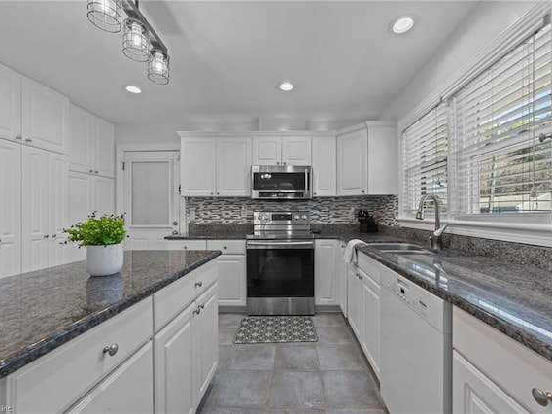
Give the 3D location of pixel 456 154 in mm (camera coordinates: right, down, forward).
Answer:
(1328, -388, 1794)

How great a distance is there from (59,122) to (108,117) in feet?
2.50

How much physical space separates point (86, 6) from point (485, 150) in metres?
2.69

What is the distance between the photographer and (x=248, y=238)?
2.94 m

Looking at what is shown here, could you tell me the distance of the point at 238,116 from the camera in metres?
3.50

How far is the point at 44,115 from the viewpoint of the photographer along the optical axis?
2.73 meters

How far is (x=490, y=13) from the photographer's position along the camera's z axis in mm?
1425

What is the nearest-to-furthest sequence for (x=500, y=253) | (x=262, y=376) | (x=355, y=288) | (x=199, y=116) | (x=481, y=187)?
(x=500, y=253) < (x=481, y=187) < (x=262, y=376) < (x=355, y=288) < (x=199, y=116)

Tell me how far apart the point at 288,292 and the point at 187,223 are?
1824 mm

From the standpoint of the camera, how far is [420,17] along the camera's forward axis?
1.64m

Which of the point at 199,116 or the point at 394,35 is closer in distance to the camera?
the point at 394,35

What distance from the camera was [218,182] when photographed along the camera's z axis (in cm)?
338

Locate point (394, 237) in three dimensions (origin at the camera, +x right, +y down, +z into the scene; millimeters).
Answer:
(1280, 331, 2670)

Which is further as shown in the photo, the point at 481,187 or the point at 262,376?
the point at 262,376

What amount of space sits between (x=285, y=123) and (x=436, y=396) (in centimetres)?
316

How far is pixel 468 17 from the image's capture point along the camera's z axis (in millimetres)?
1603

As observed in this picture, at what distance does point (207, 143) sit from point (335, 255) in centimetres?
215

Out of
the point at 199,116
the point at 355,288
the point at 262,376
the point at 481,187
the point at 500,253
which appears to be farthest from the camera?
the point at 199,116

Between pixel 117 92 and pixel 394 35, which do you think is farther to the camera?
pixel 117 92

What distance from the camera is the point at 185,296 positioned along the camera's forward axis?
4.21 ft

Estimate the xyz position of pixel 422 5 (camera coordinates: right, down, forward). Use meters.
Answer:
(0.92, -1.26, 1.55)

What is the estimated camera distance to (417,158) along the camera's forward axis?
247cm

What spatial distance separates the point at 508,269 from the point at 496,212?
1.53ft
